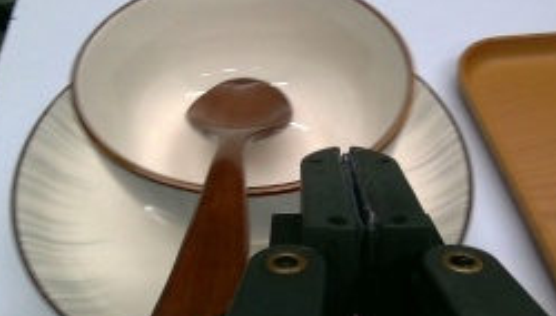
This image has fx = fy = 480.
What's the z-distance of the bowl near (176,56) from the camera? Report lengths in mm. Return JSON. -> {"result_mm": 210}
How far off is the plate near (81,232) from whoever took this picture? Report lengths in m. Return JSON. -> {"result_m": 0.195}
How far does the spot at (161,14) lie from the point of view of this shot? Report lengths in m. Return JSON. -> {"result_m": 0.200}
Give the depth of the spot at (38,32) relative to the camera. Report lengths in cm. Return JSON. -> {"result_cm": 30.4}
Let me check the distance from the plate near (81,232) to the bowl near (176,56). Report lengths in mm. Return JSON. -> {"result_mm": 82}
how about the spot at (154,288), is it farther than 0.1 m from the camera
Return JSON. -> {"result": true}
